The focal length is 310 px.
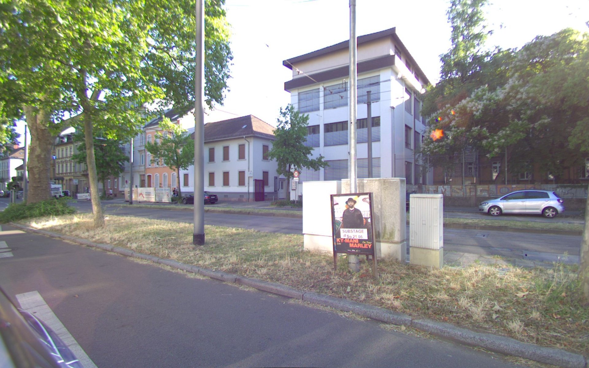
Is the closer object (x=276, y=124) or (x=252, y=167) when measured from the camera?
(x=276, y=124)

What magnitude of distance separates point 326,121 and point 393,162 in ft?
26.2

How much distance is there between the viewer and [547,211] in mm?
17132

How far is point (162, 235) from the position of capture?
839 cm

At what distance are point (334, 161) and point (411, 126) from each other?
33.1ft

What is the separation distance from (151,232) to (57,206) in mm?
10389

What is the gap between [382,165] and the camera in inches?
1091

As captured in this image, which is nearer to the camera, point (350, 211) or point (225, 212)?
point (350, 211)

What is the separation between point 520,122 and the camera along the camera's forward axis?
25.3 metres

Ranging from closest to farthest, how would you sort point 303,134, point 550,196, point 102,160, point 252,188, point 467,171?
point 550,196, point 303,134, point 252,188, point 467,171, point 102,160

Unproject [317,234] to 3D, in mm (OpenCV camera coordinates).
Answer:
(952, 1746, 10714)

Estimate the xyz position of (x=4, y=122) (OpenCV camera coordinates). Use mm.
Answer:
(-18550, -3812, 19883)

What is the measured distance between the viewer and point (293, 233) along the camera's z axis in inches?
436

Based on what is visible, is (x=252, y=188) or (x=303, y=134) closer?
(x=303, y=134)

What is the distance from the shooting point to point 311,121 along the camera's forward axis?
1272 inches

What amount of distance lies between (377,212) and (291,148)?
22.7m

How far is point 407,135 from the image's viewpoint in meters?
34.0

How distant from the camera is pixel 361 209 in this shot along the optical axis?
14.5ft

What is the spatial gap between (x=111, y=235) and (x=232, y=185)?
3039 centimetres

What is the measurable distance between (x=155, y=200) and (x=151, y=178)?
493 inches

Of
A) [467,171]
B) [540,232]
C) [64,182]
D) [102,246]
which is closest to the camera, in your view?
[102,246]

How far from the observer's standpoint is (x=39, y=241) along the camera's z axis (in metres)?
8.91

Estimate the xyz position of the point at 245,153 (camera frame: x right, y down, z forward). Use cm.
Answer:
(-548, -354, 3763)
